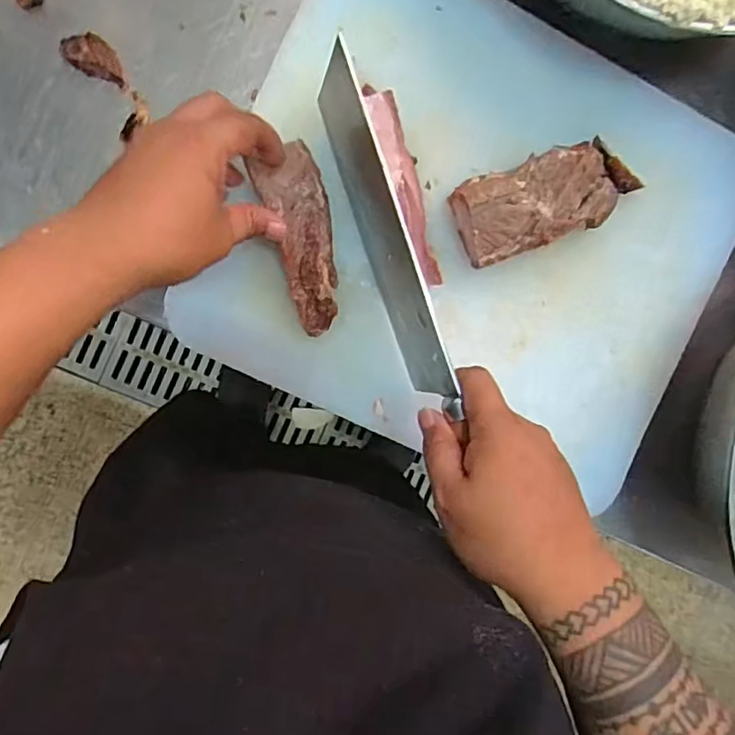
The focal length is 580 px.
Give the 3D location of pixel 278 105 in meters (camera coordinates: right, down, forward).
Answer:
(-0.065, -0.192, 0.424)

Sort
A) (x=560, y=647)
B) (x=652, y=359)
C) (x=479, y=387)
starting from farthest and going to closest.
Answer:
(x=652, y=359) → (x=479, y=387) → (x=560, y=647)

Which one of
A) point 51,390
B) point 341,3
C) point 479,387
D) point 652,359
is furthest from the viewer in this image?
point 51,390

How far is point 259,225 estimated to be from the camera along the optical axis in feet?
1.262

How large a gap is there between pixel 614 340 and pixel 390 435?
0.652ft

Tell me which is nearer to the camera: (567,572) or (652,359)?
(567,572)

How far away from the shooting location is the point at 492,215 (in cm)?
41.1

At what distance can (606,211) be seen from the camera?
44.5 cm

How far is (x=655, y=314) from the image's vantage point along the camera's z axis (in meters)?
0.471

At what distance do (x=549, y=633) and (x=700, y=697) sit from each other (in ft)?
0.248

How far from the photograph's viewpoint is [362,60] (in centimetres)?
44.0

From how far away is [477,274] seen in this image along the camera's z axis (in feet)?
1.494

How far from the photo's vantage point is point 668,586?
1471 millimetres

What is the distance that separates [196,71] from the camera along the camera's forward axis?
447mm

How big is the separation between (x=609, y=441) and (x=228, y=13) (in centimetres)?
45.3

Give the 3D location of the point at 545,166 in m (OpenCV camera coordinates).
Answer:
(0.127, -0.144, 0.414)

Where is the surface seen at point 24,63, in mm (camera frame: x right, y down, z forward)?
(-255, -226, 430)

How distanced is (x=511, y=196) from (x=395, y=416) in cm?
18.4

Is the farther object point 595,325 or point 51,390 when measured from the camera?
point 51,390

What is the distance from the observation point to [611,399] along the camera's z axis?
47.3 cm

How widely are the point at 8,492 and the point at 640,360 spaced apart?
4.305 feet

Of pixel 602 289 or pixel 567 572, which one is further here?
pixel 602 289

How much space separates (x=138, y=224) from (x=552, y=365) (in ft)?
1.066
